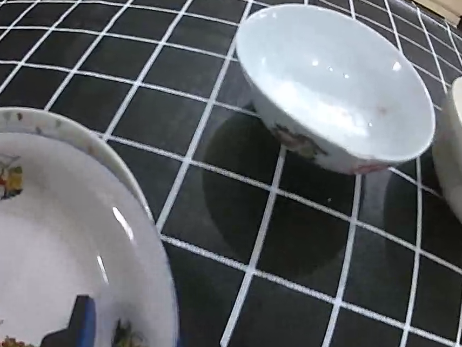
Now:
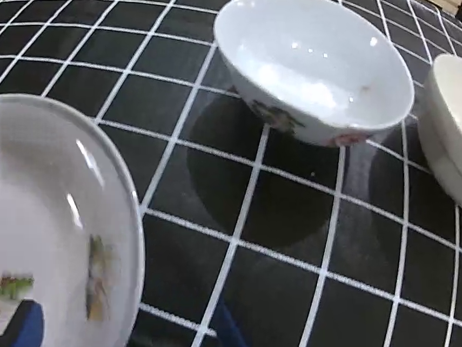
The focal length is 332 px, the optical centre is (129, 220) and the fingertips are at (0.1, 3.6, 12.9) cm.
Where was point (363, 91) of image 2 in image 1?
[381, 114]
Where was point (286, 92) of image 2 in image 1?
[307, 116]
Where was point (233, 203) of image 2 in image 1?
[249, 229]
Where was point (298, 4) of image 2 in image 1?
[319, 22]
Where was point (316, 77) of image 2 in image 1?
[335, 97]
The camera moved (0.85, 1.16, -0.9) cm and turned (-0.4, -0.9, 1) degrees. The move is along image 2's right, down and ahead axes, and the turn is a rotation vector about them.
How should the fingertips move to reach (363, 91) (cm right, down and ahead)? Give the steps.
In image 1: (381, 114)
Lens distortion: too large to triangulate
Depth ≈ 15.3 cm
Right of the camera ≈ 14.2 cm
Down from the camera ≈ -7.8 cm
Offset = (right, down, depth) - fingertips = (14.2, -7.8, 15.3) - (0.1, 3.6, 12.9) = (14.1, -11.4, 2.4) cm
Between the fingers? no
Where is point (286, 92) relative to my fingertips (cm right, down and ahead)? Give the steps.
In image 1: (307, 116)
Lens distortion: too large to triangulate
Depth ≈ 17.3 cm
Right of the camera ≈ 9.4 cm
Down from the camera ≈ -7.7 cm
Offset = (right, down, depth) - fingertips = (9.4, -7.7, 17.3) - (0.1, 3.6, 12.9) = (9.3, -11.3, 4.4) cm
Between the fingers? no
